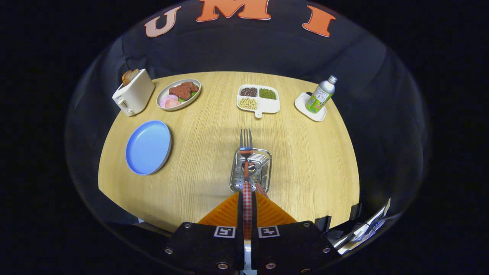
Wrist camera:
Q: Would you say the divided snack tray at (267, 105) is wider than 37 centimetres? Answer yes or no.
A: no
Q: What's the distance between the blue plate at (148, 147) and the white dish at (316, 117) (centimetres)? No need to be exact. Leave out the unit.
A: 61
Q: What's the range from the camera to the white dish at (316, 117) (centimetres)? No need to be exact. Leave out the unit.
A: 41
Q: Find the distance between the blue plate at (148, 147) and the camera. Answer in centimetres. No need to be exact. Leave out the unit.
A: 32
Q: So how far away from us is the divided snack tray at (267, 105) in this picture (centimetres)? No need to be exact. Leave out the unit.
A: 41
